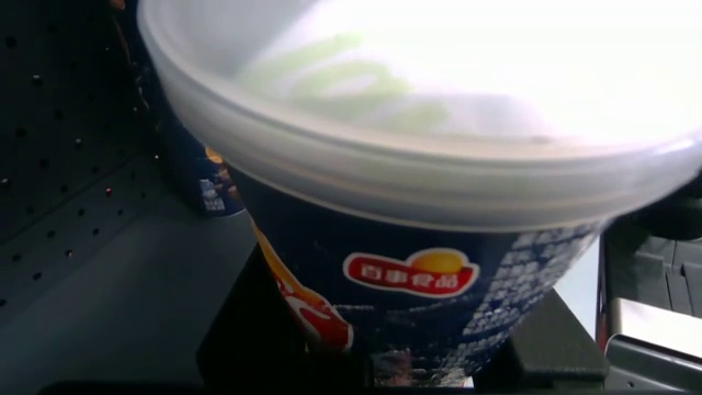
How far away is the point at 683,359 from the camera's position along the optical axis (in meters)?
0.349

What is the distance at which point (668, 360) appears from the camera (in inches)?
13.82

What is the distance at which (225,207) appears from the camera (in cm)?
32.8

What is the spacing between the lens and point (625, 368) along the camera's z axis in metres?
0.368

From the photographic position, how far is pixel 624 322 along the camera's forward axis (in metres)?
0.370

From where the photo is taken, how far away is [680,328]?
0.365 metres

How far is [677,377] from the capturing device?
35.3 centimetres
